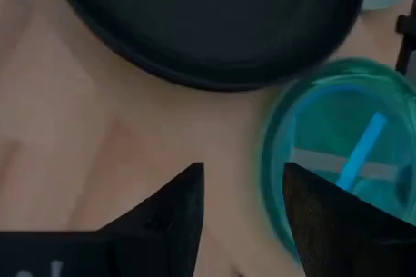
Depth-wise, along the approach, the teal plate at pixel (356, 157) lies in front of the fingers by 104 millimetres.
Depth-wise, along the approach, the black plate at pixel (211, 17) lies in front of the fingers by 101 millimetres.
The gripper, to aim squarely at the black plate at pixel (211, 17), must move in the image up.
